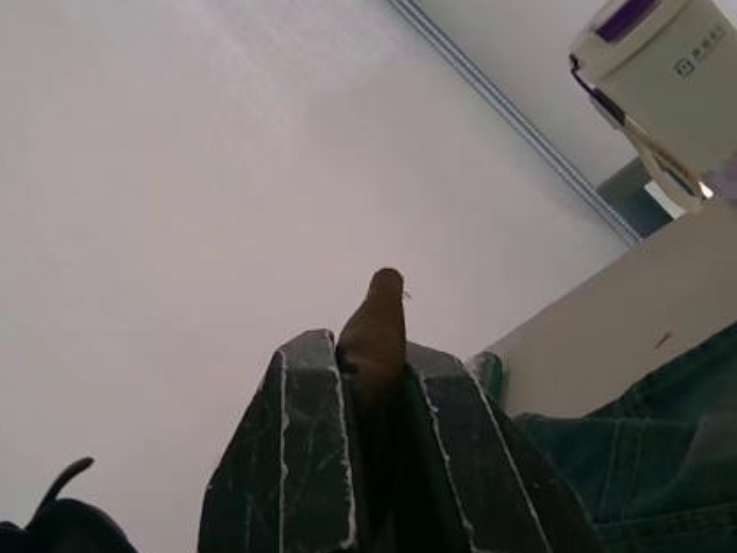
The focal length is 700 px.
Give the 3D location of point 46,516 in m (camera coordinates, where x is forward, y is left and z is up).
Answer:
(0.981, 0.476, -0.357)

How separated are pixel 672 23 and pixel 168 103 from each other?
693 mm

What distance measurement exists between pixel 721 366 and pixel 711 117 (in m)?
0.156

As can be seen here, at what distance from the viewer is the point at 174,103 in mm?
937

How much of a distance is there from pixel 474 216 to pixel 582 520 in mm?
839

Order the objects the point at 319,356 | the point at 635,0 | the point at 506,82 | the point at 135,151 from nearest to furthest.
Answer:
1. the point at 319,356
2. the point at 635,0
3. the point at 506,82
4. the point at 135,151

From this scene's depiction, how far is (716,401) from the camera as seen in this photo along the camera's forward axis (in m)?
0.386

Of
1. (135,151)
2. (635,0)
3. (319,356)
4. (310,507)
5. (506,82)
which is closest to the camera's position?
(310,507)

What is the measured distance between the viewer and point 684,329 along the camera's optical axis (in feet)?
1.548

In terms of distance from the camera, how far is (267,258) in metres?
1.006

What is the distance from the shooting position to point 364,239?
95.0 cm

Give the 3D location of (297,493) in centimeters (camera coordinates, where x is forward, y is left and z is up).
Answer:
(6.1, 0.6, -1.9)

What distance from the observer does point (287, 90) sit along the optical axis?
0.898 m

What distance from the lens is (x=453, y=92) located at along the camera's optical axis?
2.772 ft

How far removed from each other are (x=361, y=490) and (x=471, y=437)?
0.014 meters

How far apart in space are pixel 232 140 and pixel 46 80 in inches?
11.53

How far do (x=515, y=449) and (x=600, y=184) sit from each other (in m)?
0.796

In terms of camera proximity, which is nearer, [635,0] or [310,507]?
[310,507]

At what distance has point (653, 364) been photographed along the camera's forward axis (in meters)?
0.471

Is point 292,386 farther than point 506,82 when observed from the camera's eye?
No

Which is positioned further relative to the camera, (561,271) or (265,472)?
(561,271)

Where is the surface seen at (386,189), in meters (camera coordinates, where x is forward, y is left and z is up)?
(0.913, -0.021, 0.113)

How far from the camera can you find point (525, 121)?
0.823 meters
